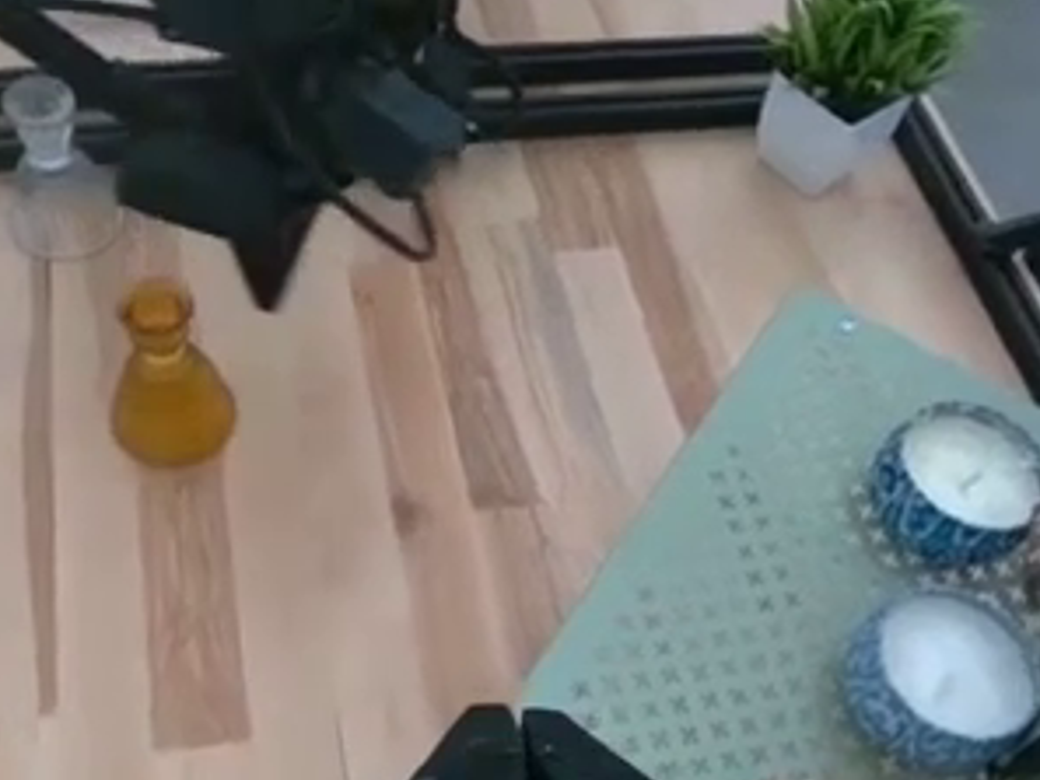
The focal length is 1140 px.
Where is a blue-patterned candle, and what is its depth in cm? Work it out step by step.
Pixel: (957, 470)
Opposite edges: (899, 426), (1018, 545)
Apparent size = √((1018 - 899)² + (545 - 426)²) = 168 px
Real size ≈ 6.0 cm
Depth = focal length × real size / apparent size = 1140 × 6.0 / 168 = 40.7 cm
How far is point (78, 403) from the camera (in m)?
0.636
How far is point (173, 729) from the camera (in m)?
0.545
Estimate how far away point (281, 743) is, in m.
0.545
